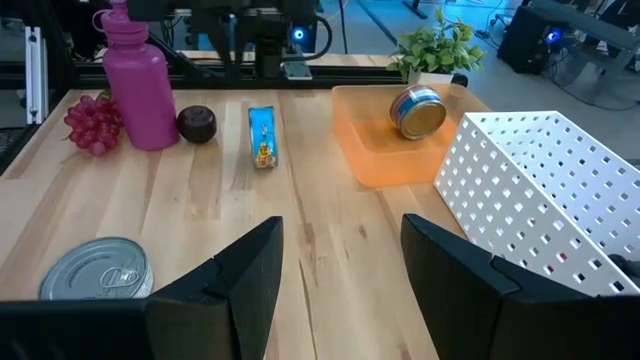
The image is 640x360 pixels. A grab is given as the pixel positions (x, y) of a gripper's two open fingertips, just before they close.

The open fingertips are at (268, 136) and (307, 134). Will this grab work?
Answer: No

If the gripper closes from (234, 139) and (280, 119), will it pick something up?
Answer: Yes

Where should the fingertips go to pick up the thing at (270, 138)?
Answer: [[242, 136], [282, 134]]

